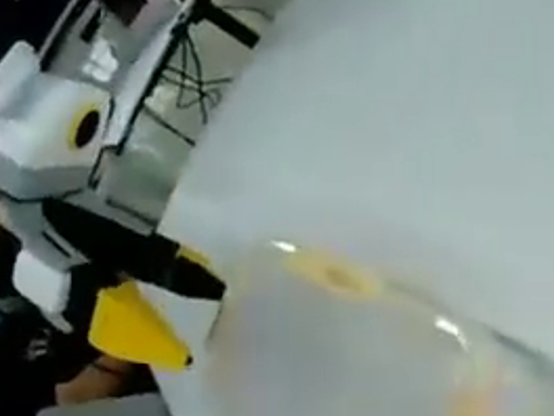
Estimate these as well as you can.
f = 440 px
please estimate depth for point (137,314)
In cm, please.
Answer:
19.3 centimetres
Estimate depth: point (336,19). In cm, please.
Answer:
52.3 centimetres
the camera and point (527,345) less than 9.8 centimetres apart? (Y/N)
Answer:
N
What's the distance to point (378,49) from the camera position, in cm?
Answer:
40.0 centimetres
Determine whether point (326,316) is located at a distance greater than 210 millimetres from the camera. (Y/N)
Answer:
Y
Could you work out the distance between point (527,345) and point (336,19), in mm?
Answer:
465 millimetres
